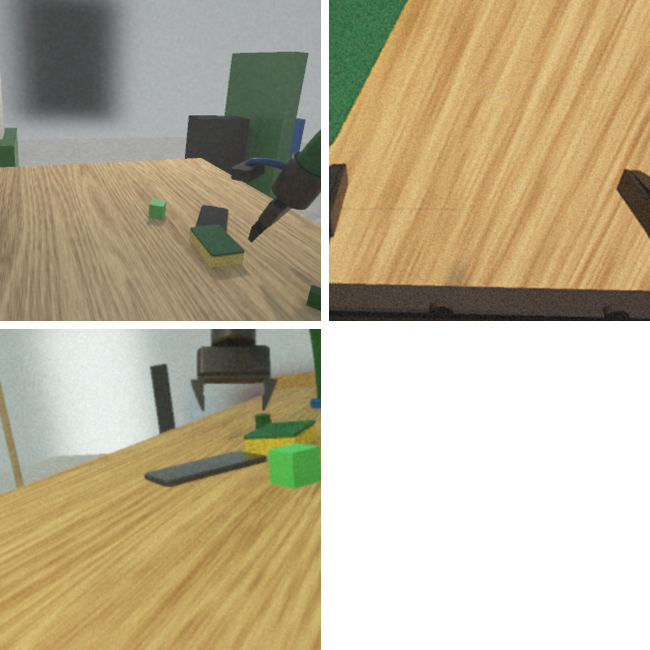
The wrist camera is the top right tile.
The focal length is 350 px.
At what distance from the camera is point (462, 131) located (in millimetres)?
178

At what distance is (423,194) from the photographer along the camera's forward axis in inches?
7.04

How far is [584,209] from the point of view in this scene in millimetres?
209

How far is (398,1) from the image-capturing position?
127 millimetres

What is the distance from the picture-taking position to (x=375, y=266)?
179 mm

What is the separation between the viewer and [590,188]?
0.681 feet

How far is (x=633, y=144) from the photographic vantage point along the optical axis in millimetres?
210

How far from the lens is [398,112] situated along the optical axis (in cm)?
16.6

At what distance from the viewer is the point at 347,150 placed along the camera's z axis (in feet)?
0.531
